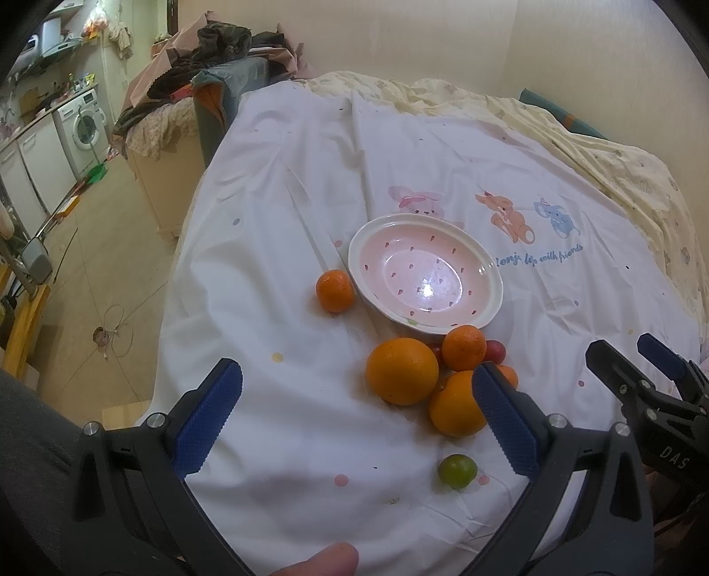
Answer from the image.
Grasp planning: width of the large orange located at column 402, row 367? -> approximately 2.5 in
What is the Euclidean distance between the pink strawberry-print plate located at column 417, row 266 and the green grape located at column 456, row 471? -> approximately 9.9 in
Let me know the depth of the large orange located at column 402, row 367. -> approximately 8.4 in
